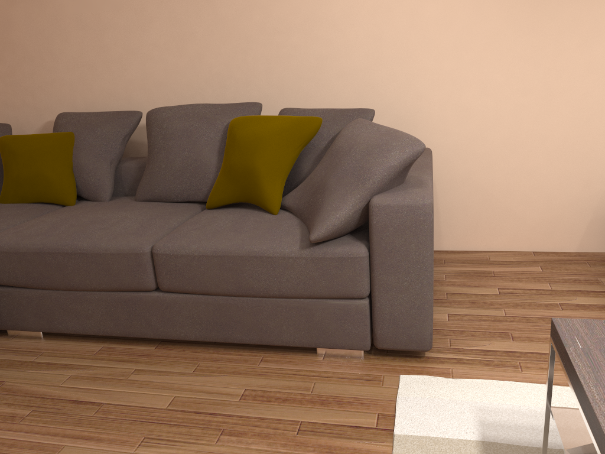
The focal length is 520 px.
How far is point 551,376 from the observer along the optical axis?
1556 mm

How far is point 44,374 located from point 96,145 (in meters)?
1.54

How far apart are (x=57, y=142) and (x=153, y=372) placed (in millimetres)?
1806

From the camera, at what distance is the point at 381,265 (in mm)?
2219

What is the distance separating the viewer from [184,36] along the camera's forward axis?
3575 millimetres

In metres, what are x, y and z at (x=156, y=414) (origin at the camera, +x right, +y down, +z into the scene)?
(-0.59, 0.76, 2.12)

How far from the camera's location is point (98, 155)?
338 cm

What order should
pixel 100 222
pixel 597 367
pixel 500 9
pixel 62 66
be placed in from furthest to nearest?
1. pixel 62 66
2. pixel 500 9
3. pixel 100 222
4. pixel 597 367

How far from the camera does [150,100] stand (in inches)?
149

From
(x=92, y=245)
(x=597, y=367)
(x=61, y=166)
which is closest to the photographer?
(x=597, y=367)

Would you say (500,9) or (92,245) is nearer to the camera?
(92,245)

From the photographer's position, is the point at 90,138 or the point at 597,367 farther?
the point at 90,138

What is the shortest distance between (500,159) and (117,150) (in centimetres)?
248

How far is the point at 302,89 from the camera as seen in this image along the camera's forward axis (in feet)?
11.5

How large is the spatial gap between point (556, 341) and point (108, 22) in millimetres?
3489

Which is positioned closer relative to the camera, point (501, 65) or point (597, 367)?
point (597, 367)

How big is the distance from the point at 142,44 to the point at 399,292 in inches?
102

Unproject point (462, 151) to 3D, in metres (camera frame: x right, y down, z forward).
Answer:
(1.04, -0.49, 3.40)

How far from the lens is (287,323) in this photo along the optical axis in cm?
241

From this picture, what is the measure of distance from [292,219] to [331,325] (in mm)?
561

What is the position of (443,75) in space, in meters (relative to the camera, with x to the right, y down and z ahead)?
(0.88, -0.95, 3.28)

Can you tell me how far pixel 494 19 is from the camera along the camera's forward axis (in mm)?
3121

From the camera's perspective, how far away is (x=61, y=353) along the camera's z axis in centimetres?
264
